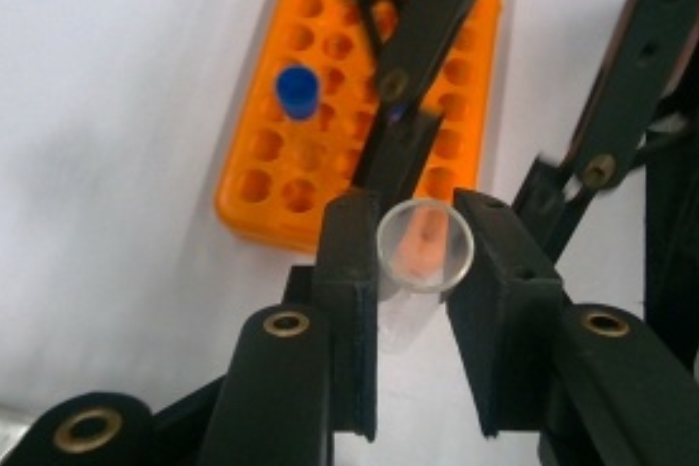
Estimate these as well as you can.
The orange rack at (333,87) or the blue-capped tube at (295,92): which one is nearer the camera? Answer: blue-capped tube
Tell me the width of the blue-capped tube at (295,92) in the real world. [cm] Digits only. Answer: 1.4
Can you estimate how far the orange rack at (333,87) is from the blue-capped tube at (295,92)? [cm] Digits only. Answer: 10.5
